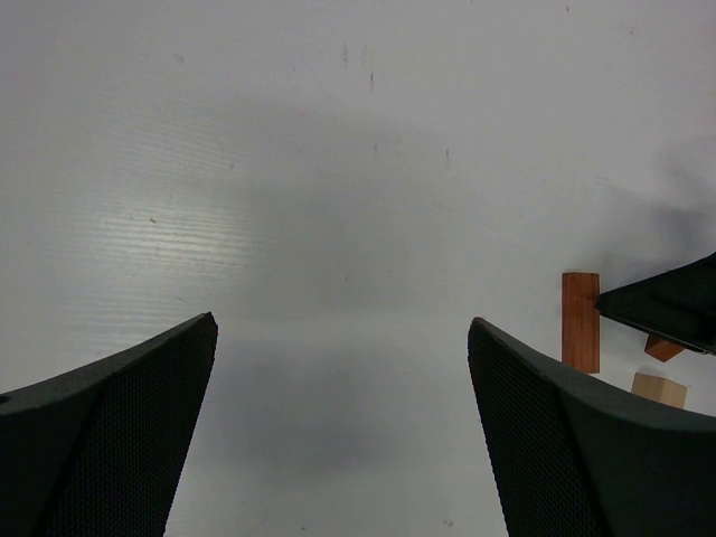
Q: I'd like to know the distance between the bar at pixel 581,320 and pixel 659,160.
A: 20.3 cm
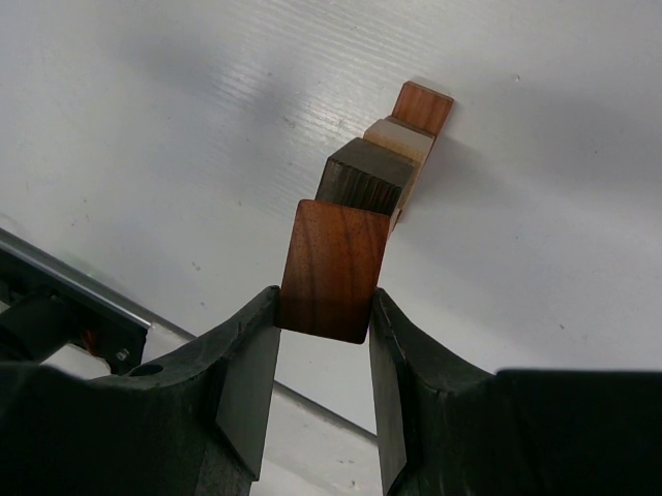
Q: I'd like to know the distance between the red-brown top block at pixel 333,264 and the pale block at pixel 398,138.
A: 7.8 cm
